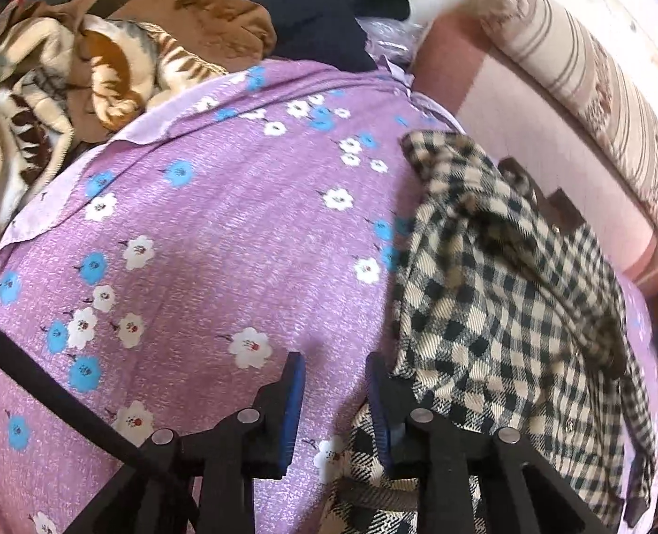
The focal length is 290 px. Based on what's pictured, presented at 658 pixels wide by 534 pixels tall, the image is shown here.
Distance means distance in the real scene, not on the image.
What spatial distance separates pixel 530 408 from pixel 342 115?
33.3 centimetres

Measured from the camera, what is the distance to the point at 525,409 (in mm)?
160

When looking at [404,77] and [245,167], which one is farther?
[404,77]

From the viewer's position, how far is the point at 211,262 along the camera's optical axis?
167 millimetres

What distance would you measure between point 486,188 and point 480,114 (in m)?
0.289

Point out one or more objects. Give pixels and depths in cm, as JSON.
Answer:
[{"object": "floral bedsheet", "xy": [198, 236], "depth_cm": 17.2}]

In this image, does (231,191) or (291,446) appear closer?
(291,446)

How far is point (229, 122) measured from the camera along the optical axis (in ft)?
0.741

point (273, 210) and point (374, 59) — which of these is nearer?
point (273, 210)

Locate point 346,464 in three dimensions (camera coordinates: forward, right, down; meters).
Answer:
(0.118, 0.008, 0.097)

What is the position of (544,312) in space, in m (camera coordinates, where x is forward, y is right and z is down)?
(0.212, 0.201, 0.039)

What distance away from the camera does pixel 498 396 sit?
161 millimetres

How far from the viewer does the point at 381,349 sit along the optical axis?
17.3 centimetres

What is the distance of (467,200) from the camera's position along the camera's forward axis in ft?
0.720

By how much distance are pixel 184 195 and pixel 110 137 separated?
11.1 centimetres

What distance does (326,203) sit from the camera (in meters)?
0.219

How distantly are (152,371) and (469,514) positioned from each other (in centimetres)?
14.9

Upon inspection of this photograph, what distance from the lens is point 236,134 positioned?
0.224 m
